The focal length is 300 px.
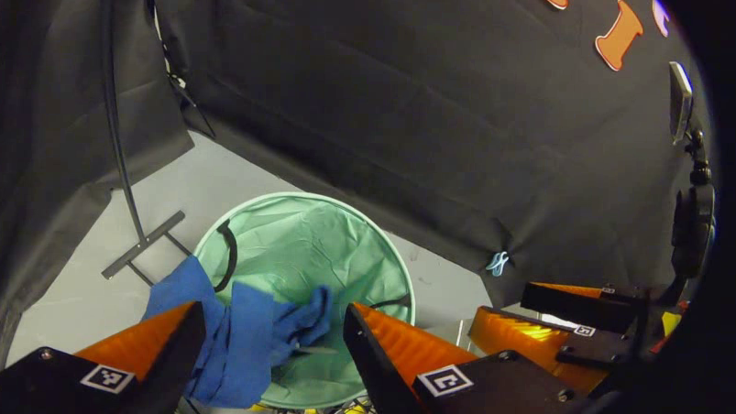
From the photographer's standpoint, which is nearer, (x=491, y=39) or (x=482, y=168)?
(x=491, y=39)

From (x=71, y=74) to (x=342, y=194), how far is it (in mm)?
986

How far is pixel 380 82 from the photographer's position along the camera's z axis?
2.373 ft

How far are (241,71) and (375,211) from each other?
747mm

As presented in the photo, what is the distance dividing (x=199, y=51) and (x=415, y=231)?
3.589 feet

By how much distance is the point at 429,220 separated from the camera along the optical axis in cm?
119.4

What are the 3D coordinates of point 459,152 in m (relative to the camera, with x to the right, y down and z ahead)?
(0.302, -0.186, 0.899)

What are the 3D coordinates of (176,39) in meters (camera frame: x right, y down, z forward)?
(-0.516, -0.558, 0.580)

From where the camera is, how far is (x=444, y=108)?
0.77 meters

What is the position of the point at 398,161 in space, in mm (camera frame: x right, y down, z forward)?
(103, -164, 952)

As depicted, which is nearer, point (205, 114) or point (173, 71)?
point (173, 71)

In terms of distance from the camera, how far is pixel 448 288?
4.107 ft

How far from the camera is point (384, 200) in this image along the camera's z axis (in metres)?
1.12

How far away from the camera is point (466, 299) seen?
1.28m

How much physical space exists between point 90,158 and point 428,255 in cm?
133.3

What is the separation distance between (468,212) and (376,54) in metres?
0.75

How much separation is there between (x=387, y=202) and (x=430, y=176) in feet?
0.72

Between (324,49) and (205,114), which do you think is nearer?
(324,49)

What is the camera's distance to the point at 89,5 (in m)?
0.26

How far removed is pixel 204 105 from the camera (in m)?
0.81

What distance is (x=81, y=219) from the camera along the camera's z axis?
0.56 m
